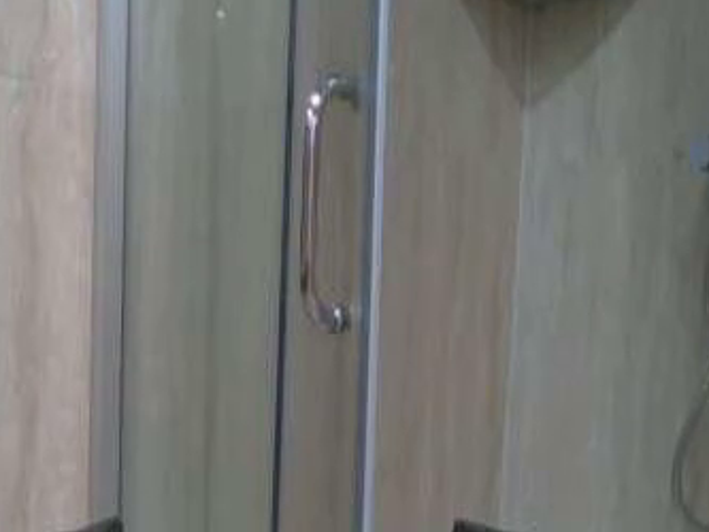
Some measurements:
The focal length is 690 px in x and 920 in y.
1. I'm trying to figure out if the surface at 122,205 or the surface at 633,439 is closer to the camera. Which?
surface at 122,205
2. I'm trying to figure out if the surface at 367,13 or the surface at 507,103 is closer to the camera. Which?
surface at 367,13
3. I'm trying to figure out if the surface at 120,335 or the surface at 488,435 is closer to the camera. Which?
surface at 120,335
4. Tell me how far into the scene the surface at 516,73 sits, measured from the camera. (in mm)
1363
